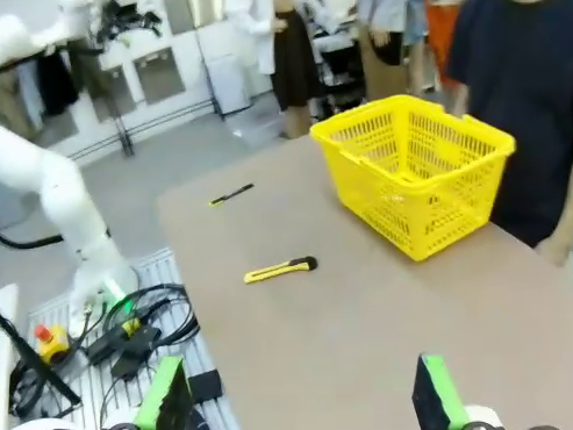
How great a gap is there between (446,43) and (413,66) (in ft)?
1.688

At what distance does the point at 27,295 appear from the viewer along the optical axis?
8.375 feet

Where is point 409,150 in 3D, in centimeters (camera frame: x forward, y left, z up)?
(95.5, -28.9, 15.4)

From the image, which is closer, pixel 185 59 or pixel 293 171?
pixel 293 171

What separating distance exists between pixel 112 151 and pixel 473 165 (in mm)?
4409

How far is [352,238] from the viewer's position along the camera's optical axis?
845 mm

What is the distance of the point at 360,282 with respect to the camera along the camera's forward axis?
73.7cm

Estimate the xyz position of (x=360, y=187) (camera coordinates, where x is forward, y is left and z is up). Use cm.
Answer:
(78.8, -14.1, 5.2)

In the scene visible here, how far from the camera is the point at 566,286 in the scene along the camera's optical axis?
60.4 cm

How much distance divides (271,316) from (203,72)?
4.208m

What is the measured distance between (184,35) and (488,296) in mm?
4342

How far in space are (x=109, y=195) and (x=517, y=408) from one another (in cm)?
358.8

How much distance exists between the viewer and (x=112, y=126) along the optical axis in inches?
166.80

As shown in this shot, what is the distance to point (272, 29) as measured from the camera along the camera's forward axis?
227.7 cm

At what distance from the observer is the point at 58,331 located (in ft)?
3.027

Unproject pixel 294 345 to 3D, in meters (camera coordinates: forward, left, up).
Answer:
(0.654, -0.013, -0.210)

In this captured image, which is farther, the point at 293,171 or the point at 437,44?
the point at 437,44

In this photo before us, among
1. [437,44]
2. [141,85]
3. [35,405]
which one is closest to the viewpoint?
[35,405]

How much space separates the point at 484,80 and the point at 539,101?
0.471 feet

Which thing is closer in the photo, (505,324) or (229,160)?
(505,324)

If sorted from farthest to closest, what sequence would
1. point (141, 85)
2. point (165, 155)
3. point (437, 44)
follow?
point (141, 85) > point (165, 155) > point (437, 44)

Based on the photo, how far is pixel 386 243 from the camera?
2.648 ft

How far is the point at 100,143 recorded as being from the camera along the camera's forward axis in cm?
426.3
